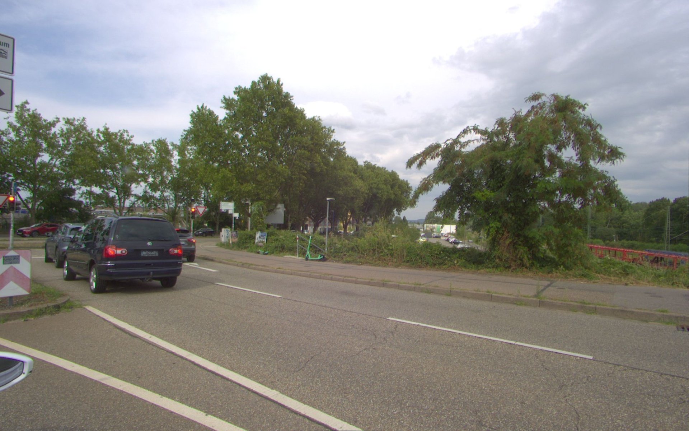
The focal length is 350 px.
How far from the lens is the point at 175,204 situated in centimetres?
6616

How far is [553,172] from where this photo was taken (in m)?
12.0

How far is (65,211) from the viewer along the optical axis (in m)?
45.8

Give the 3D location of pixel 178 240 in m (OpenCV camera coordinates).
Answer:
(-4.06, 0.44, 8.59)

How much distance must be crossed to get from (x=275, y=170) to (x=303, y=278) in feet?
111

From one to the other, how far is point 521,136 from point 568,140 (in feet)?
4.45

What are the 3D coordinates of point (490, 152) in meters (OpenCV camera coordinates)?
(4.47, -2.04, 10.80)

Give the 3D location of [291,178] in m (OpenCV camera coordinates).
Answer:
(-7.27, -5.69, 47.72)

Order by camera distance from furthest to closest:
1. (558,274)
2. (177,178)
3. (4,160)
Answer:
(177,178), (4,160), (558,274)

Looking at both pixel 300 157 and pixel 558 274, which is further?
pixel 300 157

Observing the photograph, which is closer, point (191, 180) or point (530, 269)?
point (530, 269)

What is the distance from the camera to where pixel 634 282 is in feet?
31.2

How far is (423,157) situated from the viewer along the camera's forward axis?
48.6 feet

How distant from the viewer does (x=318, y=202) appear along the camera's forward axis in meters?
67.8

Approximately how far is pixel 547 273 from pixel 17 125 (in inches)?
2252

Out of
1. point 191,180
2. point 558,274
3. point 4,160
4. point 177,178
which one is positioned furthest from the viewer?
point 191,180

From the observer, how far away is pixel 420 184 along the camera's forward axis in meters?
12.6

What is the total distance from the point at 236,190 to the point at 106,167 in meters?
24.0

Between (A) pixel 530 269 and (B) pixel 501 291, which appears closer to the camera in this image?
(B) pixel 501 291

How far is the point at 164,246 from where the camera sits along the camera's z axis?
8228 mm

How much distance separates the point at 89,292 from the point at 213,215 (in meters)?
72.0

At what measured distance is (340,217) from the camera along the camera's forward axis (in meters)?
77.1

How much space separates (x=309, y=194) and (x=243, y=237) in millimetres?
34220
